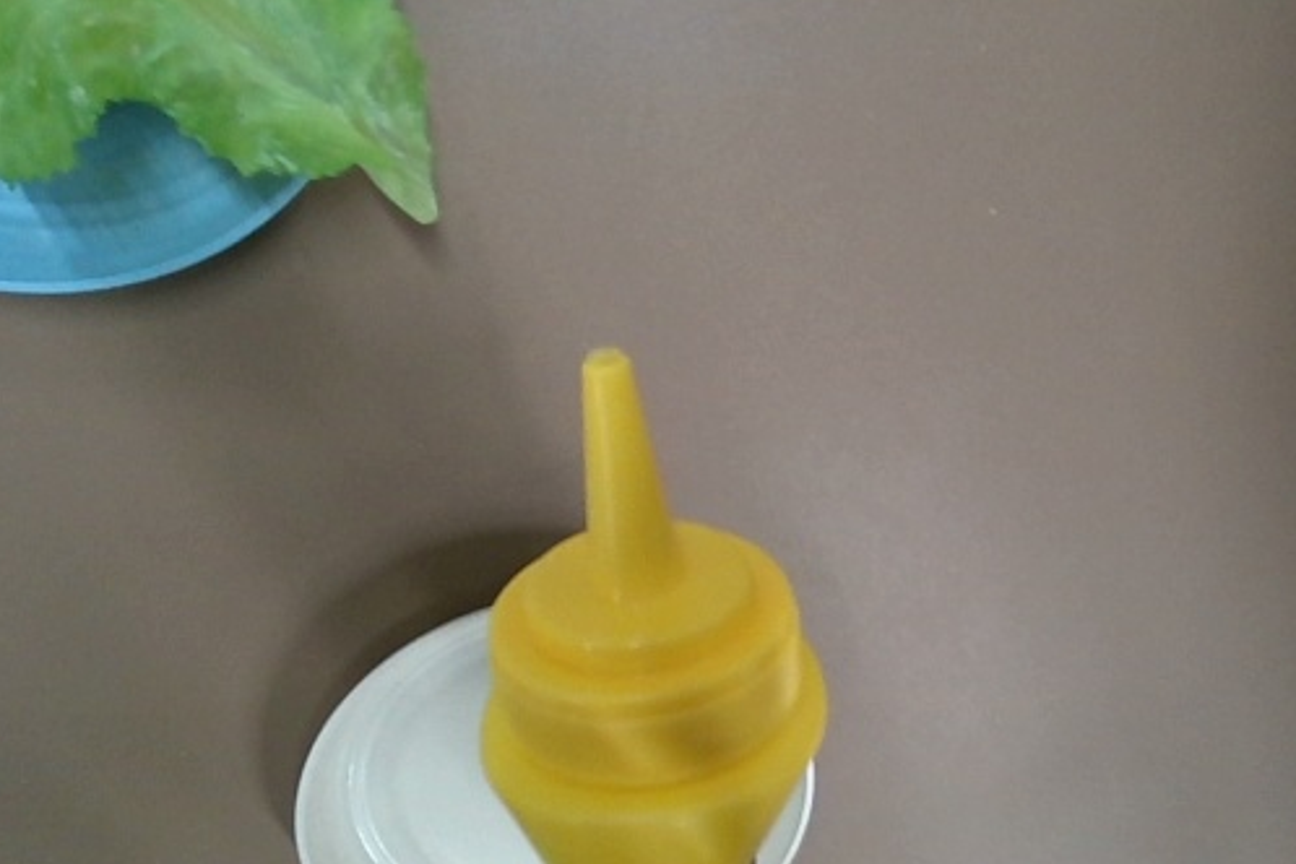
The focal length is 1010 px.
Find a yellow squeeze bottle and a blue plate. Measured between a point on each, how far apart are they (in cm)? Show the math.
Yellow squeeze bottle: at (654, 714), depth ≈ 10.8 cm
Blue plate: at (147, 206), depth ≈ 27.1 cm
Offset in the image plane ≈ 18.8 cm
Depth offset = 27.1 − 10.8 = 16.3 cm
Distance = √(offset in the image plane² + depth offset²) = √(18.8² + 16.3²) = 24.9 cm
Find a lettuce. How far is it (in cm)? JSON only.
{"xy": [232, 19], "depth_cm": 24.1}
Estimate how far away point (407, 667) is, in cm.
35.9
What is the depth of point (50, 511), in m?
0.318
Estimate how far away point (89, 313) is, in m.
0.296
